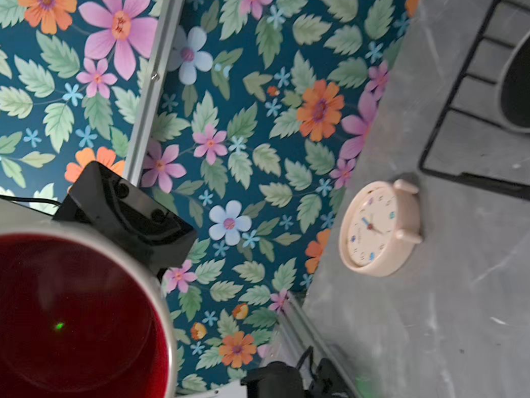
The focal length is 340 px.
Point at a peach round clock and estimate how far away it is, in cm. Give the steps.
Pixel: (383, 223)
Opposite edges: (376, 181), (382, 275)
Apparent span = sqrt((382 - 376)^2 + (275 - 181)^2) = 94 px
Actual span ≈ 12.9 cm
Depth = focal length * actual span / apparent span = 340 * 12.9 / 94 = 46.7 cm
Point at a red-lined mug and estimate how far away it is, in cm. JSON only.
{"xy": [22, 396], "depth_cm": 15.1}
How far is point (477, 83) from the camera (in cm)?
40.8
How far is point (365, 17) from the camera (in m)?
0.633
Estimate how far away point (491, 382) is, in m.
0.310
